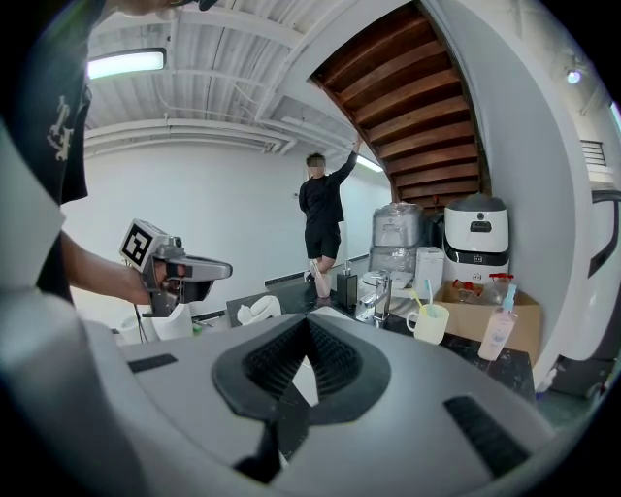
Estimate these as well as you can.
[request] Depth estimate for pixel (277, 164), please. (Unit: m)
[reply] Around 2.35 metres.
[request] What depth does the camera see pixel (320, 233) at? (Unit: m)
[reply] Around 1.43 metres.
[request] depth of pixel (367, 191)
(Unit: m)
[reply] Around 3.88 metres.
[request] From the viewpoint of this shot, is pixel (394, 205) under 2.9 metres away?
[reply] Yes.
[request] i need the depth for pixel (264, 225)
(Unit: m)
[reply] Around 2.28 metres.
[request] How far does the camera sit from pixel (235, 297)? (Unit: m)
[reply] Around 2.02 metres.
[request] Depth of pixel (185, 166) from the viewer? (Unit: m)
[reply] Around 1.53 metres.
